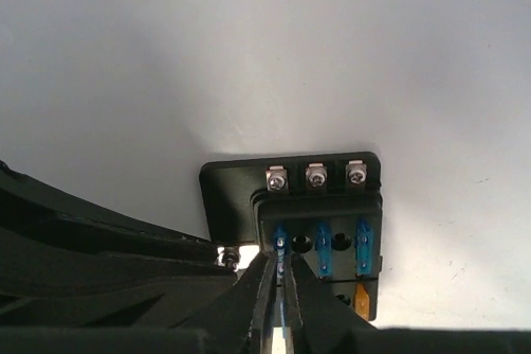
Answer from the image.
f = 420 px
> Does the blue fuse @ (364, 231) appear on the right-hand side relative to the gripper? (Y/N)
Y.
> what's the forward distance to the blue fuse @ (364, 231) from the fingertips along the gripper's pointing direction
8 millimeters.
